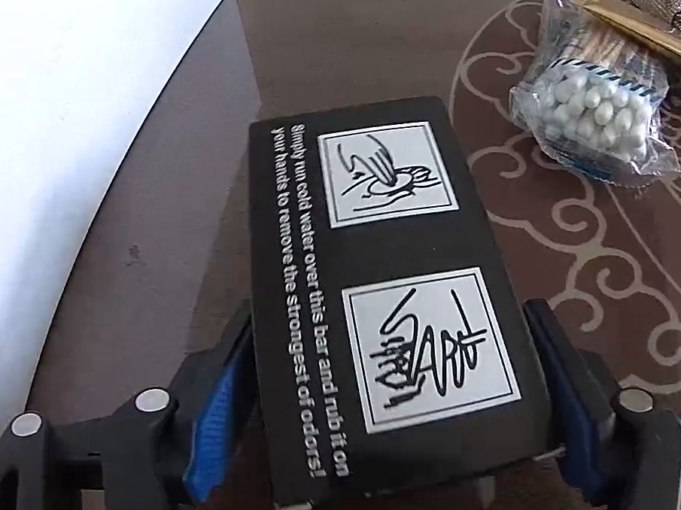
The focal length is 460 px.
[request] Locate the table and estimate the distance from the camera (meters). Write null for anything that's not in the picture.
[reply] (342, 22), 0.220 m
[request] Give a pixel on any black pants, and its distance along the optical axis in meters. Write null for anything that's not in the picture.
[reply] null
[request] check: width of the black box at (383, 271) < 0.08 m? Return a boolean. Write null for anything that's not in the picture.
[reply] true
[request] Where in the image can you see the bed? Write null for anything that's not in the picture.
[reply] null
